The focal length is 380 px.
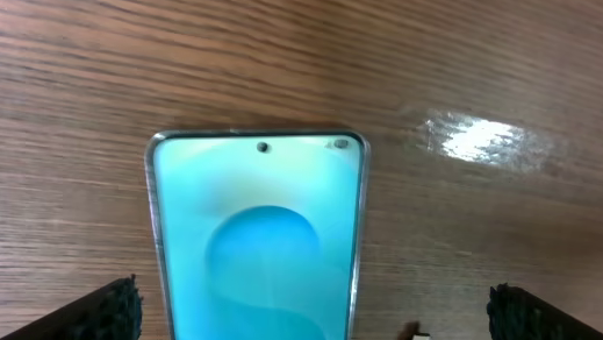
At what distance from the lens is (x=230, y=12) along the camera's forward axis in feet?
0.373

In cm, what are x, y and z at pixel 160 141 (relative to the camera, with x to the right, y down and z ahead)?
(-4.4, -0.9, 12.1)

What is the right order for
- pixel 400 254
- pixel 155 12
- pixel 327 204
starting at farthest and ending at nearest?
pixel 400 254 > pixel 327 204 > pixel 155 12

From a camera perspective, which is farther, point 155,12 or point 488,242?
point 488,242

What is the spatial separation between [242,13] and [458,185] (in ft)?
0.347

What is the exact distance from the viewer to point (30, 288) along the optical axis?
130mm

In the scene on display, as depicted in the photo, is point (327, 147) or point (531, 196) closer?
point (327, 147)

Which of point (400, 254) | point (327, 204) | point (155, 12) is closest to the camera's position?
point (155, 12)

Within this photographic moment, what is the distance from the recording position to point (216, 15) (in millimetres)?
114

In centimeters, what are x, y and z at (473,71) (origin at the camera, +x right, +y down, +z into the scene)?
(6.4, -3.7, 13.6)

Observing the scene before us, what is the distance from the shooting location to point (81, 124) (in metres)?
0.116

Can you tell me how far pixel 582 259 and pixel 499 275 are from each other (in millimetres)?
51

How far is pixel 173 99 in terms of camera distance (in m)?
0.119

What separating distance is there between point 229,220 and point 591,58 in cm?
15.6

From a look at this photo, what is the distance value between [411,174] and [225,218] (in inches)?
2.85

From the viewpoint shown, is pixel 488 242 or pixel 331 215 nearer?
pixel 331 215

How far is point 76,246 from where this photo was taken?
0.129 metres

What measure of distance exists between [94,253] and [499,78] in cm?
15.9

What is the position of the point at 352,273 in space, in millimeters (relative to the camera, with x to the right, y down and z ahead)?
(20, 40, 147)

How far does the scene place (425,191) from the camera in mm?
150

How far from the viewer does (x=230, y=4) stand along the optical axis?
0.113 m

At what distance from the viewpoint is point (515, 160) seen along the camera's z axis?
154mm

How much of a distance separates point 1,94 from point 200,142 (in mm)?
55
